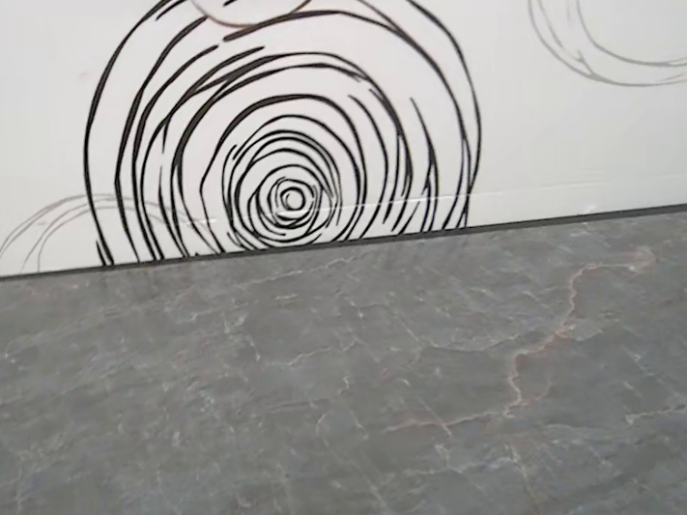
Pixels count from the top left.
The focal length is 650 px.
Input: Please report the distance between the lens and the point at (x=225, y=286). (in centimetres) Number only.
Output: 45.8
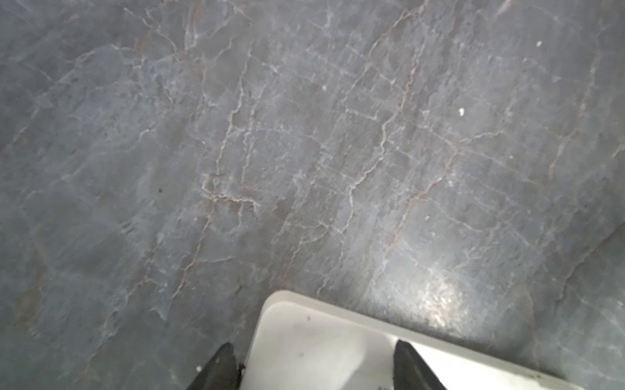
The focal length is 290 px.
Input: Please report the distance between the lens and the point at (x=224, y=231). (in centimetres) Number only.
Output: 10.7
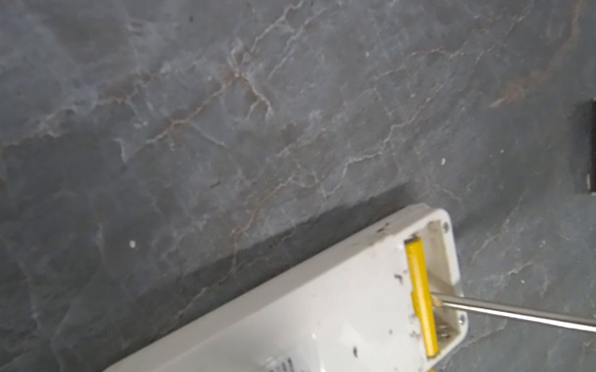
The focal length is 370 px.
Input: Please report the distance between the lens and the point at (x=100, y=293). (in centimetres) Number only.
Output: 8.5
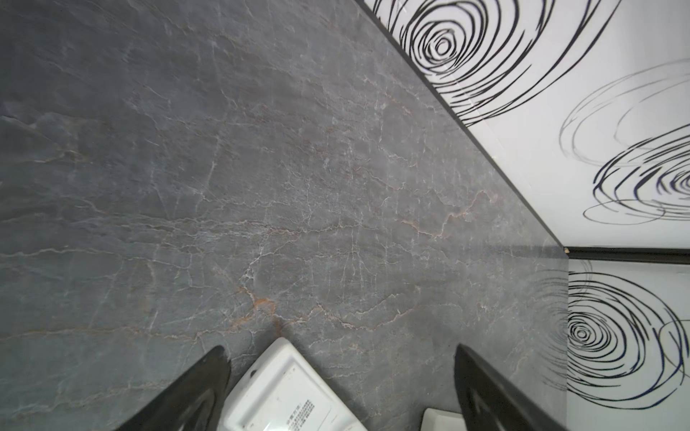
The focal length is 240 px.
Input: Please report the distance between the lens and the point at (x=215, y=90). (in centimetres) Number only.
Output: 16.5
